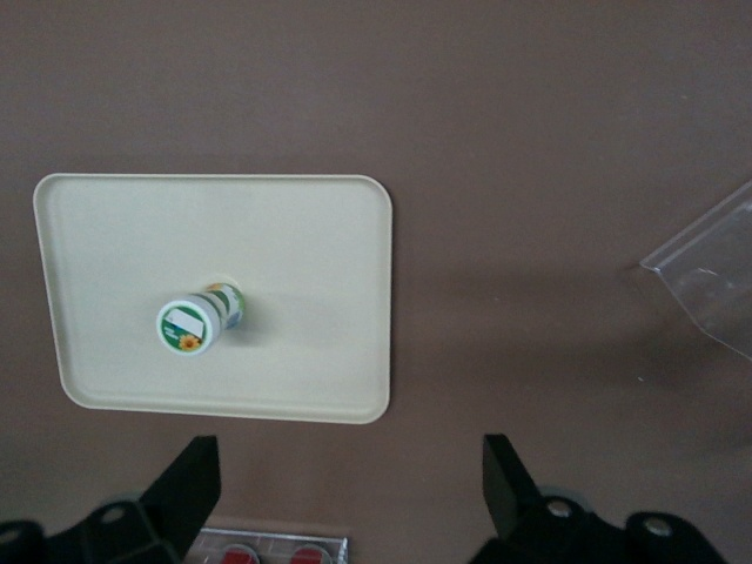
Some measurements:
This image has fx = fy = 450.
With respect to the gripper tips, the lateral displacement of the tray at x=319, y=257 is 5.7 cm left.
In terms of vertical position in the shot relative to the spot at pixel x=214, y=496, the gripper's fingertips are further up.
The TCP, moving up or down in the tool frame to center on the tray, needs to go 3.8 cm up.
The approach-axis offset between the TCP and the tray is 32.6 cm.
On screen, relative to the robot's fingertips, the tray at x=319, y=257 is higher.
